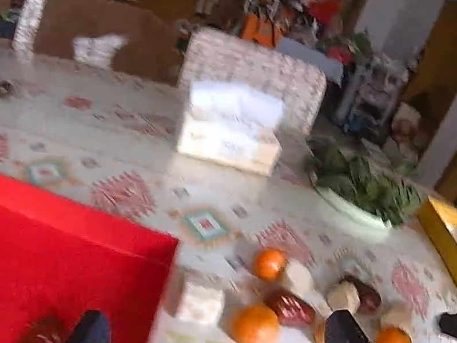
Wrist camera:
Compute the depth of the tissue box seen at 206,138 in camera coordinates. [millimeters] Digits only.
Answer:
459
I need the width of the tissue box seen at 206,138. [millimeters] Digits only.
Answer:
53
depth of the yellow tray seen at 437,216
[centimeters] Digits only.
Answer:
54.1
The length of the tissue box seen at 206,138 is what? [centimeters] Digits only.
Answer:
14.2
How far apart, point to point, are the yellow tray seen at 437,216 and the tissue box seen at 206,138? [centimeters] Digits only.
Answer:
42.7
